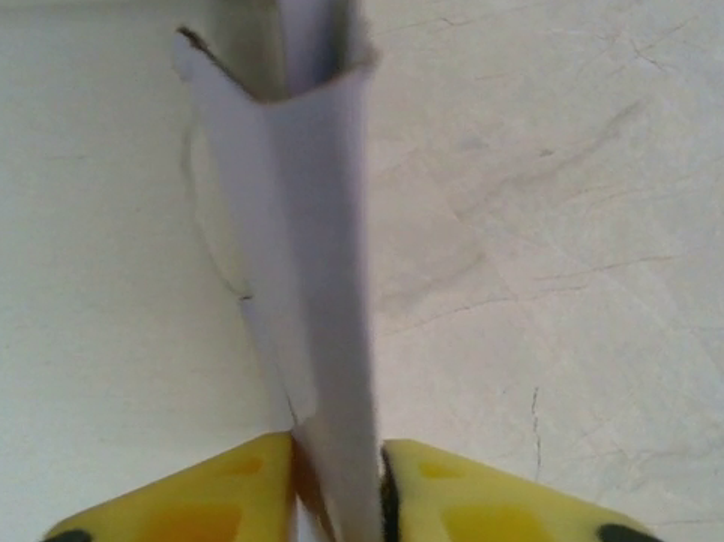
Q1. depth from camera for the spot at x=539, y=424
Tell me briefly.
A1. Somewhere near 0.283m.

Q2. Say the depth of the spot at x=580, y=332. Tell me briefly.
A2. 0.278m from the camera.

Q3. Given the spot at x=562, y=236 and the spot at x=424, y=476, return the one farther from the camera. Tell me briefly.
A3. The more distant is the spot at x=562, y=236.

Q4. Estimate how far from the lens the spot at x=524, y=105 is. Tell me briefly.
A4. Estimated at 0.277m.

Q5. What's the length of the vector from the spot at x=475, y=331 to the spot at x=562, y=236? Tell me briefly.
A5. The distance is about 0.060m.

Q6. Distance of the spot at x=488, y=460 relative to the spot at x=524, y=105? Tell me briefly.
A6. They're about 0.169m apart.

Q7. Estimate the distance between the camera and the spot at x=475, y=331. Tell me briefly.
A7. About 0.286m.

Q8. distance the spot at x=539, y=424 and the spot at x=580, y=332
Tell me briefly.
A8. I get 0.047m.

